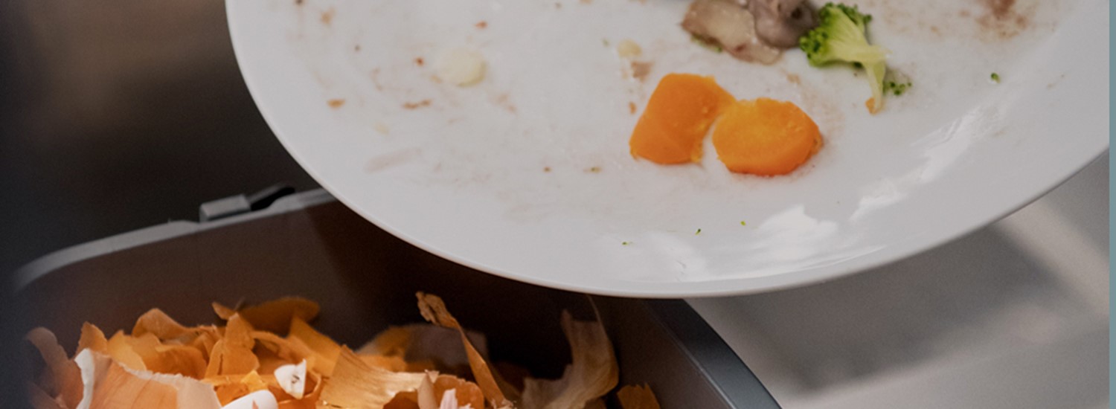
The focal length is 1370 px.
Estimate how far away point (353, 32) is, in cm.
40.1
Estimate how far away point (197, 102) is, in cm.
49.3
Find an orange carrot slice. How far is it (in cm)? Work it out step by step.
Location: (765, 137)
Edges: (713, 137), (821, 137)
Span in pixels = 821 − 713 = 108 px
Physical span ≈ 2.9 cm
Distance = focal length × physical span ÷ span in pixels = 1370 × 2.9 ÷ 108 = 36.8 cm
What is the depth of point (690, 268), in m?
0.33
